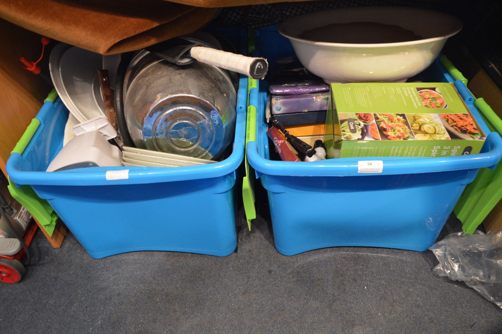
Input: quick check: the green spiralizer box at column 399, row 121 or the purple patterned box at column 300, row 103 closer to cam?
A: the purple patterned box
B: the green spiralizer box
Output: B
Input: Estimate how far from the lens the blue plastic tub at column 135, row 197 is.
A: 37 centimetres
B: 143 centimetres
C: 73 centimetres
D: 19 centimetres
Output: C
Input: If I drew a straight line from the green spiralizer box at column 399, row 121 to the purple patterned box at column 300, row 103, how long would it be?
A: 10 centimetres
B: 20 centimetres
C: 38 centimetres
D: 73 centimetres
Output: B
